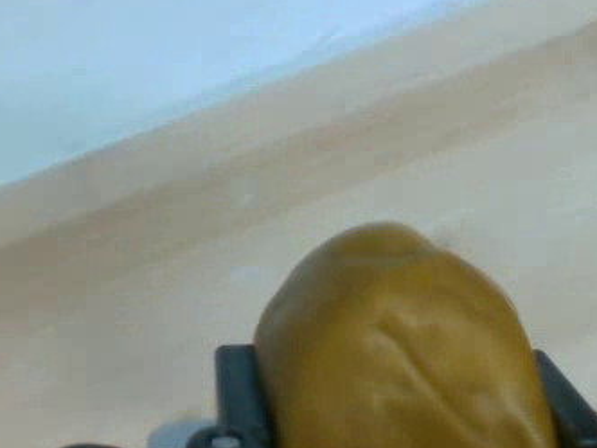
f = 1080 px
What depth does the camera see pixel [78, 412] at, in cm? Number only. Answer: 34.0
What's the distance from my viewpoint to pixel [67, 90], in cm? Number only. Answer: 36.9
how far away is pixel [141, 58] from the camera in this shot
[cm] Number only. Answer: 37.3
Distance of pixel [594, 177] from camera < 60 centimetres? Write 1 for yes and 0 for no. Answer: 1
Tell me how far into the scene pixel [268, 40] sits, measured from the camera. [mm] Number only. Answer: 378
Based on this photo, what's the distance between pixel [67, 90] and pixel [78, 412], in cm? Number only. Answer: 11.0
